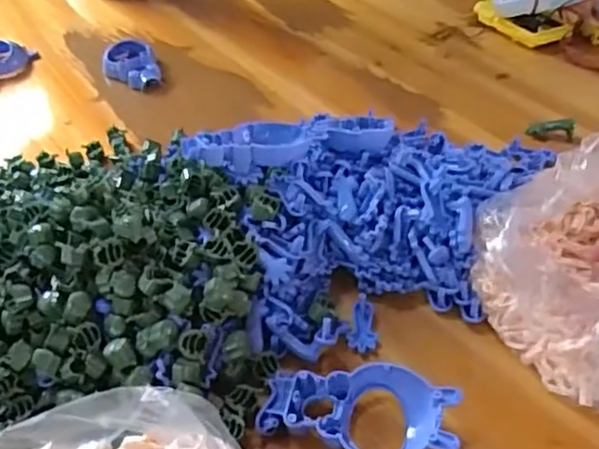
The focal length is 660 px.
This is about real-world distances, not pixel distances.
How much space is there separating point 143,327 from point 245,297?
0.066 m

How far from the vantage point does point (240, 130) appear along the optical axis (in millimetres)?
501

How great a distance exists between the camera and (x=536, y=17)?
0.727 meters

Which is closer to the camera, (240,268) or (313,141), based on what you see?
(240,268)

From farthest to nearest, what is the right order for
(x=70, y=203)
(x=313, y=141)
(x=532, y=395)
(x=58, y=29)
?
(x=58, y=29)
(x=313, y=141)
(x=70, y=203)
(x=532, y=395)

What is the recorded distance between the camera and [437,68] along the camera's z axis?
697 mm

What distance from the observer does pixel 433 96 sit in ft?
2.186

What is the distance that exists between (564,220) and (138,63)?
46.9cm

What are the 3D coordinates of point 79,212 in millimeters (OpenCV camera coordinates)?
(-151, -8, 439)

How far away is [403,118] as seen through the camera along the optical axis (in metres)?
0.648

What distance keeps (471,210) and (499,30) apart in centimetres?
36.7

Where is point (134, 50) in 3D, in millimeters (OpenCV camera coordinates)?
(-188, -199, 734)

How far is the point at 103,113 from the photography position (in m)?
0.673

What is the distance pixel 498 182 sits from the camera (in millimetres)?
471

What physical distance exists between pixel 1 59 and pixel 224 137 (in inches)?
16.19

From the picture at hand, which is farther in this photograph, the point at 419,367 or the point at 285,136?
the point at 285,136

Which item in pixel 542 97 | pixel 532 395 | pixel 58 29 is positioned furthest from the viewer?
pixel 58 29

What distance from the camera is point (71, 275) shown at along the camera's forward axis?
415 millimetres

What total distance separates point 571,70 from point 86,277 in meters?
0.529

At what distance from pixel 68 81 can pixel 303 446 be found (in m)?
0.525

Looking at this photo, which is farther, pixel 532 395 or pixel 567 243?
pixel 567 243

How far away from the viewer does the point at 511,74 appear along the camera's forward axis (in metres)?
0.691

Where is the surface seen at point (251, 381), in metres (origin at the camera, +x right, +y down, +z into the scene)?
(-0.030, 0.098, 0.410)
